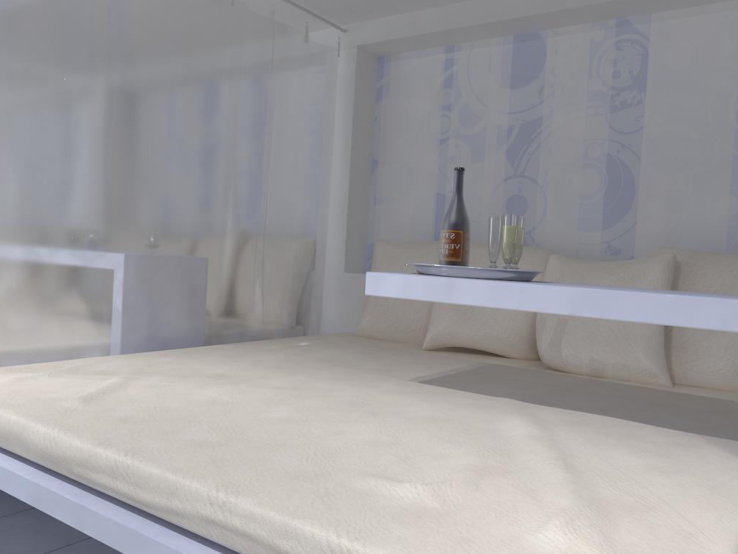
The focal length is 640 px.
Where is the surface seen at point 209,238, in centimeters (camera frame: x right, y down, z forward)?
(-68, -17, 277)

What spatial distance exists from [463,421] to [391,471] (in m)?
0.41

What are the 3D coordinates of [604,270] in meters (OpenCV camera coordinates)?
(0.92, -0.03, 2.52)

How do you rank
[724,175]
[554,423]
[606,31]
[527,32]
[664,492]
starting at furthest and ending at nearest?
[527,32] > [606,31] > [724,175] > [554,423] > [664,492]

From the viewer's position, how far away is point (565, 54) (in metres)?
2.93

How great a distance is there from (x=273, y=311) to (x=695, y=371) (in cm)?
181

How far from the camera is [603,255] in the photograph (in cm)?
283

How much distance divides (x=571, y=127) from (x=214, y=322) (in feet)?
5.96

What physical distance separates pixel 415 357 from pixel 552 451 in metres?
1.29

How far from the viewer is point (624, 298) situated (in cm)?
141

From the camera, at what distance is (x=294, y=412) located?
1.57 meters

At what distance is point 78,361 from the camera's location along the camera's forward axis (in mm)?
2069

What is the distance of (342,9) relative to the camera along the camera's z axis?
3.18m

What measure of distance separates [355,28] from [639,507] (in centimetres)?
289

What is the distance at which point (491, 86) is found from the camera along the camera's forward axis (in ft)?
10.3

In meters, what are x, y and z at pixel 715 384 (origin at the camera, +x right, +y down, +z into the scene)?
(1.21, 0.37, 2.24)

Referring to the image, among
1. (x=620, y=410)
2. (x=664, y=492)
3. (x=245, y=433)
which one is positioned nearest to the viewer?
(x=664, y=492)

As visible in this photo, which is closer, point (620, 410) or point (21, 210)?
point (620, 410)

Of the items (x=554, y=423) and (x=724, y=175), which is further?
(x=724, y=175)

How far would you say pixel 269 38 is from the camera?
2.96 m

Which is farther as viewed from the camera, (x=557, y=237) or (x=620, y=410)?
(x=557, y=237)

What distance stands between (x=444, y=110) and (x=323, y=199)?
2.52 feet

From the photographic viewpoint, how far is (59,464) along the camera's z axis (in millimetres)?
1293
